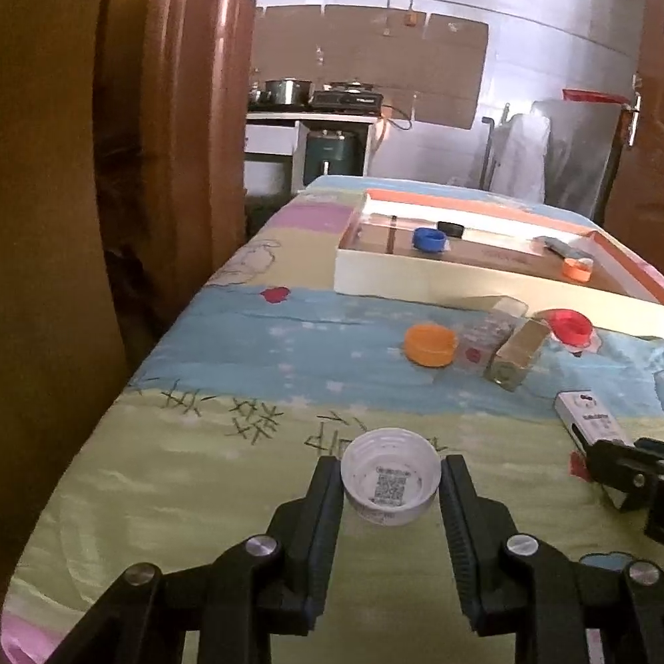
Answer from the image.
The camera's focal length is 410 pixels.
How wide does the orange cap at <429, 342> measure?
2.9cm, roughly.
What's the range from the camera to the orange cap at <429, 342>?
It's roughly 23.1cm from the lens.
